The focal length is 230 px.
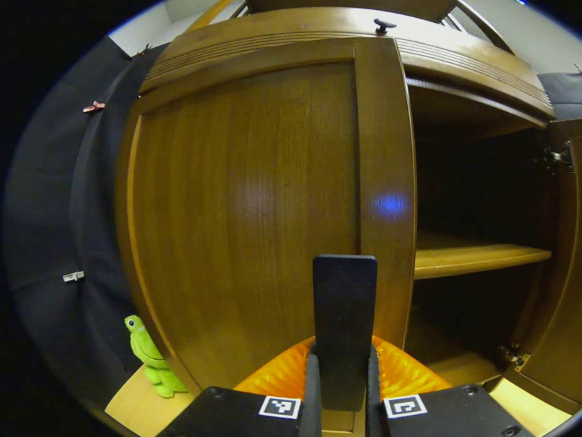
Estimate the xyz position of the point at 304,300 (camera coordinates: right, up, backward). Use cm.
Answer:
(0.8, -6.8, -15.6)

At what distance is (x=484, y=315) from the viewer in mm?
279

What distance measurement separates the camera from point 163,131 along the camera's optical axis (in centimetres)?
17.0

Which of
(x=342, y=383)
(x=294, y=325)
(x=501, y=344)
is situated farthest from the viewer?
(x=501, y=344)

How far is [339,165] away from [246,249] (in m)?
0.092

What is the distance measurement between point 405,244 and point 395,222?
1.6 centimetres

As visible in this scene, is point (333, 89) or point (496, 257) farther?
point (496, 257)

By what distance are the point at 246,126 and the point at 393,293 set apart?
16.1 centimetres

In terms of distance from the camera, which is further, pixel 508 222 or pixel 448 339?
pixel 448 339

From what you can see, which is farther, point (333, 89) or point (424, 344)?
point (424, 344)

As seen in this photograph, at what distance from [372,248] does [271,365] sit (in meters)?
0.095

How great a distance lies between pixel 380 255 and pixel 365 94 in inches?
4.59

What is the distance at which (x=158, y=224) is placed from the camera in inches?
7.09

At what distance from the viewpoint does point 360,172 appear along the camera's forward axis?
127 mm

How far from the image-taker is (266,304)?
165mm

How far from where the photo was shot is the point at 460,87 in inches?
6.14

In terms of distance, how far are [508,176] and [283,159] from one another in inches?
14.55

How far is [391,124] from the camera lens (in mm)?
117

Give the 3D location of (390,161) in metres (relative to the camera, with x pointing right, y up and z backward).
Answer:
(0.056, 0.038, -0.120)

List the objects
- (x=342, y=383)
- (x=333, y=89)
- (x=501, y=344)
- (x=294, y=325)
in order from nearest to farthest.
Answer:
1. (x=342, y=383)
2. (x=333, y=89)
3. (x=294, y=325)
4. (x=501, y=344)

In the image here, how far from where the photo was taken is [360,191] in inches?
5.02

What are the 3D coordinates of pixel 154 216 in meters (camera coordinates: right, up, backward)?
(-0.125, 0.005, -0.180)

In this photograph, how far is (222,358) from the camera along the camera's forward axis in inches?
7.48
